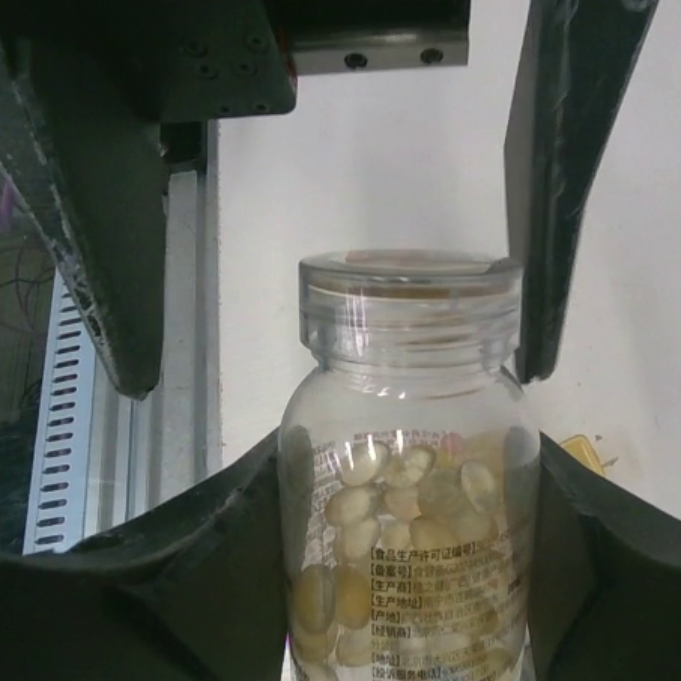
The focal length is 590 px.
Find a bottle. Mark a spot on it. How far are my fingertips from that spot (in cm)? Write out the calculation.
Where the fingertips would meet: pixel (410, 434), depth ~ 14.9 cm
Bottle: pixel (411, 442), depth ~ 9.3 cm
Forward = object depth - fingertip depth = 9.3 - 14.9 = -5.6 cm
Right of the fingertips ~ 0.1 cm
Down from the fingertips ~ -0.5 cm
Distance = sqrt(forward**2 + right**2 + down**2) = sqrt((-5.6)**2 + 0.1**2 + (-0.5)**2) = 5.6 cm
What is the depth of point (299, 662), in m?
0.11
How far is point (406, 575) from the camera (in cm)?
9.5
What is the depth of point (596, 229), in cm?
40.6
